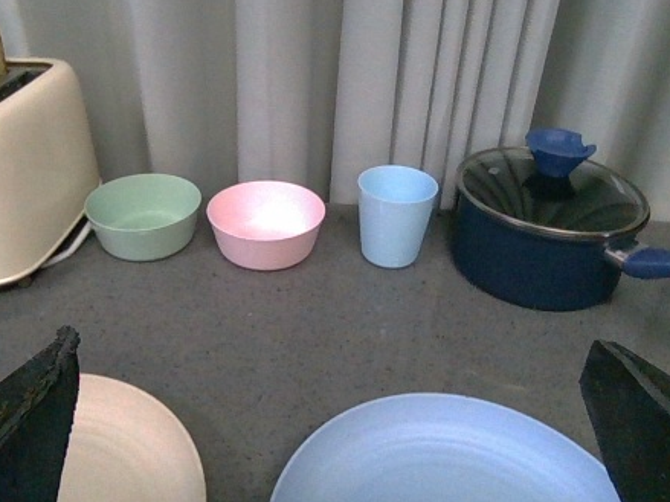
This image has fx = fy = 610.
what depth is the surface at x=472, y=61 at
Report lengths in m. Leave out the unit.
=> 0.611
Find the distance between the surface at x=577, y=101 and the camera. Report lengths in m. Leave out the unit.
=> 0.661
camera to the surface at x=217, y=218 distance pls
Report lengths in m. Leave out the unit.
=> 0.611
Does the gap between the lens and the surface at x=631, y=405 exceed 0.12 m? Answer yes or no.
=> no
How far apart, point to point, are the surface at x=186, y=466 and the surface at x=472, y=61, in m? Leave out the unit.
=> 0.461
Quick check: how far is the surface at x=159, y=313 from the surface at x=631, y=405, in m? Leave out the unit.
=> 0.477
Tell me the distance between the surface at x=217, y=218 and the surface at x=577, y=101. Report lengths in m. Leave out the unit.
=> 0.400
